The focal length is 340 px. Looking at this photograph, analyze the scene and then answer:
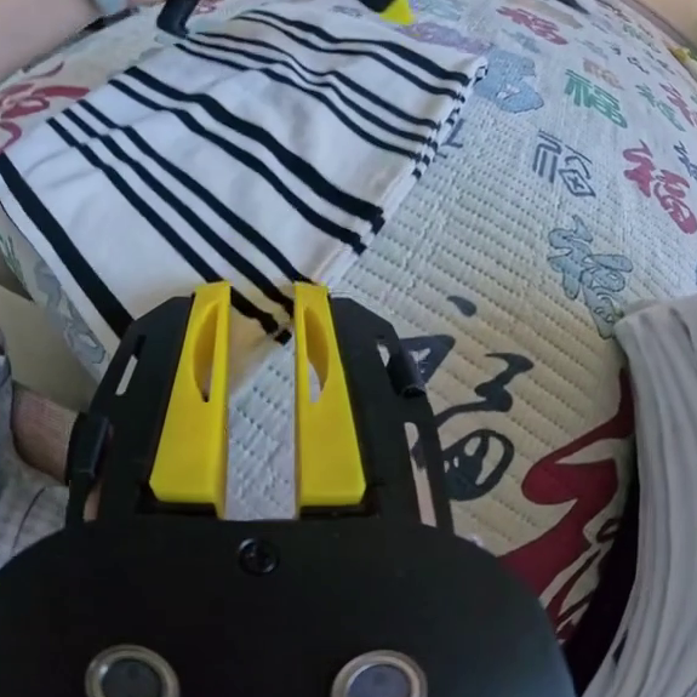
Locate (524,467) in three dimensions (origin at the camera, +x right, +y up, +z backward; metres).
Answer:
(0.097, -0.065, -0.173)

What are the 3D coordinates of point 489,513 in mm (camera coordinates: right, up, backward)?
(75, -85, -163)

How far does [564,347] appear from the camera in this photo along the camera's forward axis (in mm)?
195

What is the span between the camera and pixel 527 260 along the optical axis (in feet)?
0.690

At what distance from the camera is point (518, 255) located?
0.211 m

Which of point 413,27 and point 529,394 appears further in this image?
point 413,27

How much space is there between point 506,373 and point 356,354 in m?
0.131

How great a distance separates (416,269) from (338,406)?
0.144 meters

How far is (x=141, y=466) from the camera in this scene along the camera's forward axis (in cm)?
5.9

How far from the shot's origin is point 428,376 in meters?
0.178

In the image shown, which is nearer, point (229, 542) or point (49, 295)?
point (229, 542)

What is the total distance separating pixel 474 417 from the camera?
178 mm

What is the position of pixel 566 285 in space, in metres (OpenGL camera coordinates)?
(0.150, 0.035, -0.208)

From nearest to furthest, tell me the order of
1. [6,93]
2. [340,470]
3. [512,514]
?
[340,470]
[512,514]
[6,93]

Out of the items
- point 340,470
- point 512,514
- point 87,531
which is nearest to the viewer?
point 87,531

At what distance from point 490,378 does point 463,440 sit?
3.7 centimetres

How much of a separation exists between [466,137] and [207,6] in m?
0.457

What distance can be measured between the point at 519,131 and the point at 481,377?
9.02 inches

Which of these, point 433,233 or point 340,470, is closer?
point 340,470

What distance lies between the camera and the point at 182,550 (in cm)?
4.6

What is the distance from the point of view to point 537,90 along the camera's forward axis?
0.279m

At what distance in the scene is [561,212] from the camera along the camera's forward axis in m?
0.226

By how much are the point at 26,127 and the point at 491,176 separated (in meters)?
0.456
